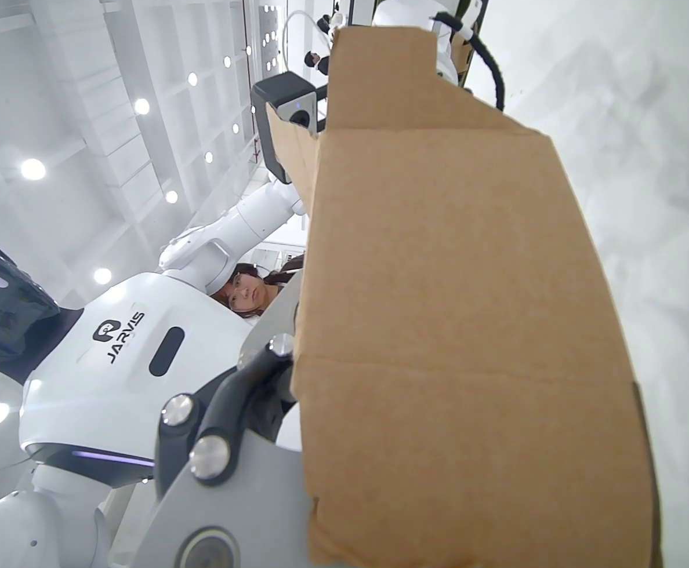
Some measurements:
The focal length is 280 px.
Is the spot at pixel column 69, row 291 farther from the camera than the spot at pixel column 527, row 115, or is it the other way around? Answer: the spot at pixel column 69, row 291
Could you figure out which of the spot at pixel column 214, row 47 and the spot at pixel column 115, row 252 is farther away? Answer: the spot at pixel column 214, row 47
If I drew a straight line from the spot at pixel column 193, row 79 to the spot at pixel column 155, row 84, how long would it be, in cm? Answer: 95 cm
Is the spot at pixel column 193, row 79 in front of the spot at pixel column 155, row 84, as seen from the camera? True or false? Answer: false
From where this photo was taken, how far away is the spot at pixel column 181, row 158, in cm? Answer: 494 cm
